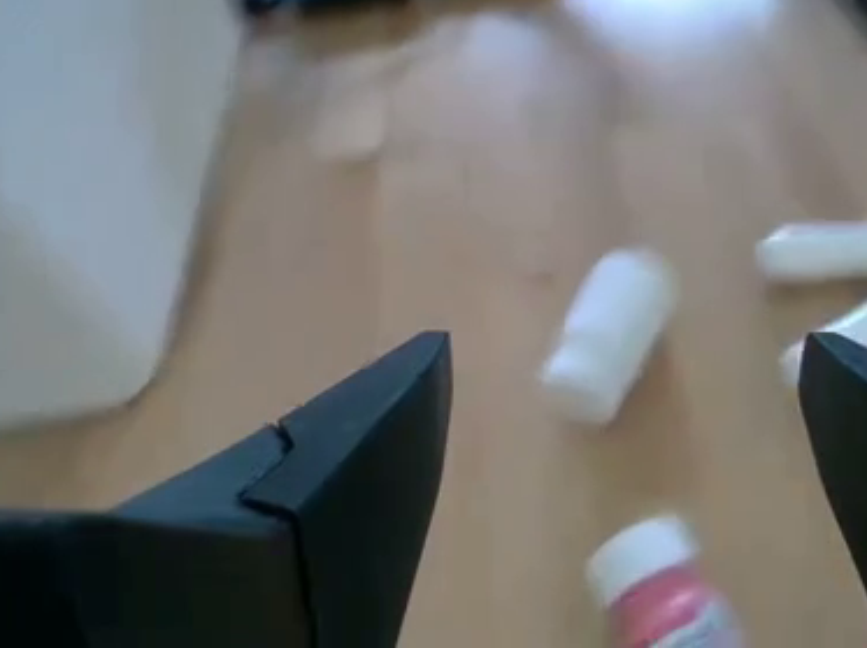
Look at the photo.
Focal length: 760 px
If y coordinates were measured upward from the bottom edge of the photo, which of the white cap at (654,544) or the bottle at (628,291) would have the smaller y?
=> the white cap
Which side should I shove the tub at (12,29) from, right or left, so it slides out of the frame across the closer side edge?
=> right
If this image were split down the middle into two tiles, which tile would hold the white cap at (654,544), right or left?
=> right
